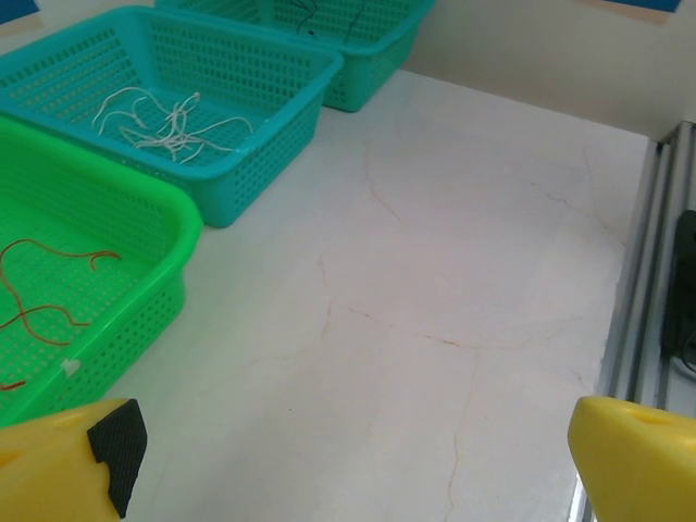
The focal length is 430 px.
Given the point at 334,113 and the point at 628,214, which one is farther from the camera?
the point at 334,113

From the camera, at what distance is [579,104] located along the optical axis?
2.126 ft

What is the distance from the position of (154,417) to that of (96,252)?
18.8cm

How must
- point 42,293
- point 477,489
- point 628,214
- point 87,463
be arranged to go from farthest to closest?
point 628,214 → point 42,293 → point 477,489 → point 87,463

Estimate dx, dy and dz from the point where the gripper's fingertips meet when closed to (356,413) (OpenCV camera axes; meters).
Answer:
(0.004, 0.082, 0.232)

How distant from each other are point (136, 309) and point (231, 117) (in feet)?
1.221

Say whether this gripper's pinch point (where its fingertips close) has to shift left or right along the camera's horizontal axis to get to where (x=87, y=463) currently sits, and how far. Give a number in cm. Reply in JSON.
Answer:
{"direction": "left", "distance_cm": 4.9}

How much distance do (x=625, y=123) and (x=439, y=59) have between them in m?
0.303

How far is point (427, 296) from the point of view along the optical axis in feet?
1.303

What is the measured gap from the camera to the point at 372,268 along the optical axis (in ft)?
1.372

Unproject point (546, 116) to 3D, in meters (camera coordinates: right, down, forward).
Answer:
(0.278, -0.202, 0.597)

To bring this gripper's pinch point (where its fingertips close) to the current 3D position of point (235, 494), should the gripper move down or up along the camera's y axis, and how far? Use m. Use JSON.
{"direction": "down", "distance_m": 0.125}

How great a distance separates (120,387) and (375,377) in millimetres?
204

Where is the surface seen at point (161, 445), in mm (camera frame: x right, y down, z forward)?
(-137, 135, 310)

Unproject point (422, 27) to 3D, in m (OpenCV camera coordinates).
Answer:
(0.120, -0.379, 0.692)

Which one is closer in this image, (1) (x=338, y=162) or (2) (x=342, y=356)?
(2) (x=342, y=356)

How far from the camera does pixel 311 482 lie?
29.5 centimetres

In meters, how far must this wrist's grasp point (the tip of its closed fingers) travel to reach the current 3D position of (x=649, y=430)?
0.055

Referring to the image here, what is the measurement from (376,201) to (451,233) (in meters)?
0.091

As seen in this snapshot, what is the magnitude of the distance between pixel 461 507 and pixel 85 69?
0.645 metres

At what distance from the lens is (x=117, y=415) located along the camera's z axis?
8.6 centimetres

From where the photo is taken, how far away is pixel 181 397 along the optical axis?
0.333 m

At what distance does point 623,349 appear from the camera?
1.197 feet

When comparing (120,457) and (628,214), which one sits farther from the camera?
(628,214)

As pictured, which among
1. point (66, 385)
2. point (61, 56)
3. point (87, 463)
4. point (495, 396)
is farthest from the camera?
point (61, 56)

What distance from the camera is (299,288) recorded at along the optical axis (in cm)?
40.2

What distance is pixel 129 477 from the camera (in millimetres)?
91
